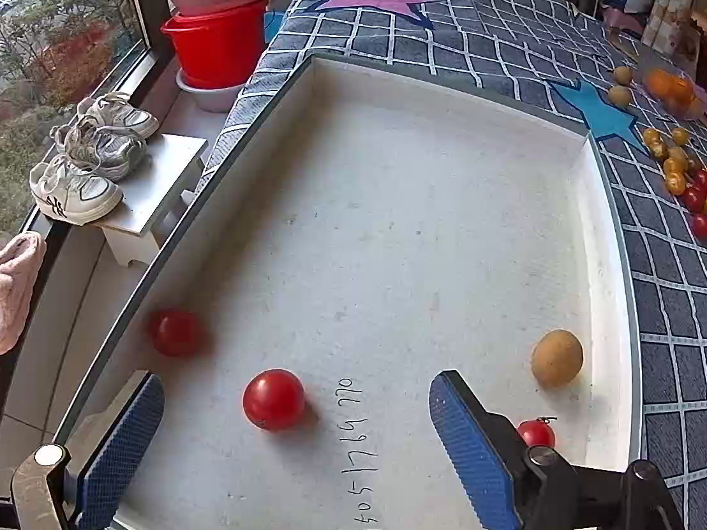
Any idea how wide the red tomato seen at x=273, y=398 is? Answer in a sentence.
The span of the red tomato seen at x=273, y=398 from edge to edge is 2.3 cm.

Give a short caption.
A gripper with blue pads reaches over a white tray holding a few small round red and brown items.

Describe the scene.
A shallow white tray with a grey rim sits on a dark cloth patterned with white lines and stars, with a few round red items and a brown one inside it. More small round produce lies on the cloth to the right. On the left, worn sneakers rest on a small white stool by a window, near a red bucket.

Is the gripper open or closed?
The gripper is open, with its two blue-padded fingers spread wide apart.

